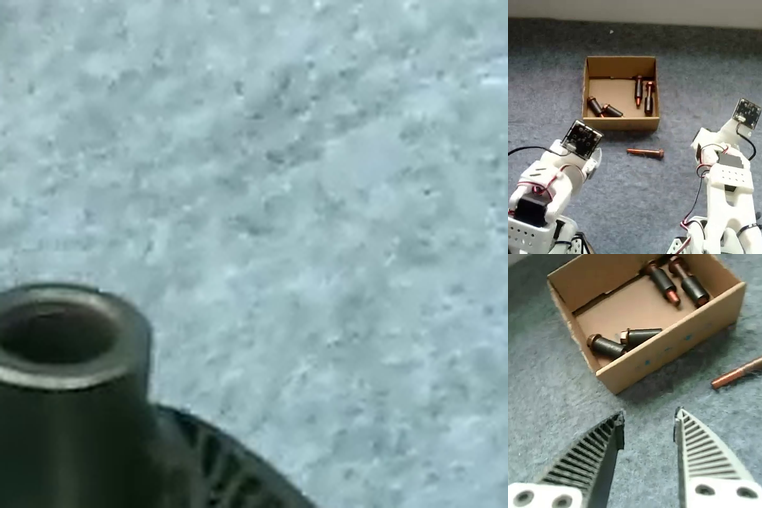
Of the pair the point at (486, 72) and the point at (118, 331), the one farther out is the point at (486, 72).
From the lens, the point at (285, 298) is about 17 centimetres away.
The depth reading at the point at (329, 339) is 17 centimetres.
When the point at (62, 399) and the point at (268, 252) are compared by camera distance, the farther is the point at (268, 252).
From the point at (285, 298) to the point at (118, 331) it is 6 centimetres.
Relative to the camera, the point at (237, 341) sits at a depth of 17 centimetres.
